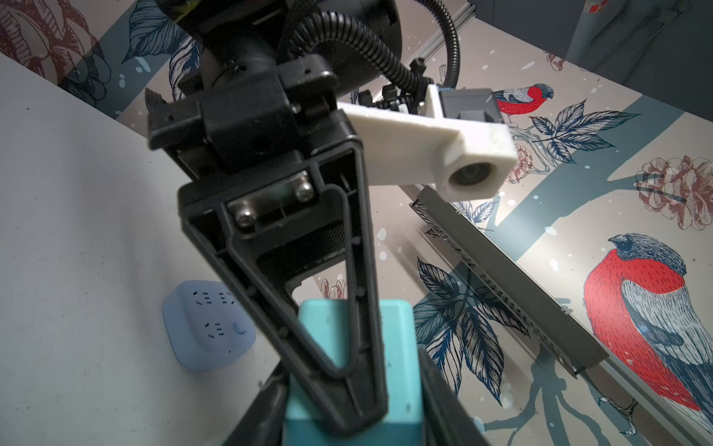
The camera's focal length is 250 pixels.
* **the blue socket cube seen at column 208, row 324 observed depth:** 29.0 centimetres
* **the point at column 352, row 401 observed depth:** 6.8 centimetres
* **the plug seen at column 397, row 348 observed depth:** 7.8 centimetres
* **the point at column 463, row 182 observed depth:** 13.3 centimetres
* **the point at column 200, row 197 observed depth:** 8.1 centimetres
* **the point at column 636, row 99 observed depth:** 62.1 centimetres
